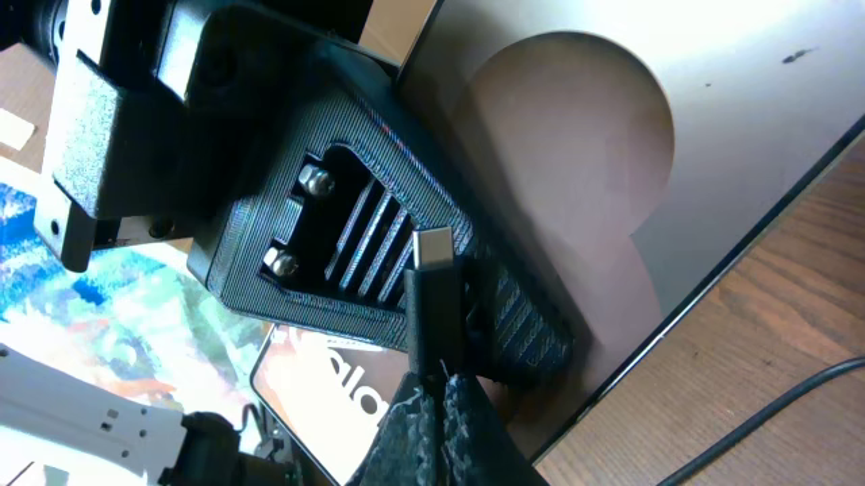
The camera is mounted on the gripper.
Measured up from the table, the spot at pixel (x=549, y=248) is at 23 centimetres.
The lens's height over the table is 30 centimetres.
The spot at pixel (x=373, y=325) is 25 centimetres above the table.
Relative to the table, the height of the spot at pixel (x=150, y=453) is 19 centimetres.
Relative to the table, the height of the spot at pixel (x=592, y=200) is 24 centimetres.
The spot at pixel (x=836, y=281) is 0 centimetres above the table.
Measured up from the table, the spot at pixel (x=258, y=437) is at 5 centimetres.
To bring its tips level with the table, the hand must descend 23 centimetres.
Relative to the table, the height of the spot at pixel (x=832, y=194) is 0 centimetres.
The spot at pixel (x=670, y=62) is 25 centimetres above the table.
